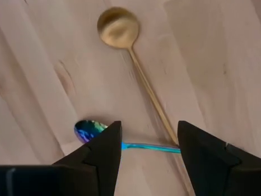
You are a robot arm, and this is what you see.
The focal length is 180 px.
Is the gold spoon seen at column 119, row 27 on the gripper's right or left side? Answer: left
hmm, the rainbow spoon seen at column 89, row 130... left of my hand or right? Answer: left
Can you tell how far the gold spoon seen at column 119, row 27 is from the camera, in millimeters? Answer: 169 millimetres
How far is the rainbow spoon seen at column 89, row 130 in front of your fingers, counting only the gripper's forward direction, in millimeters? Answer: 86 millimetres
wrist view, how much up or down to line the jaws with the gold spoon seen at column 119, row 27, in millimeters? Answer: up by 57 millimetres
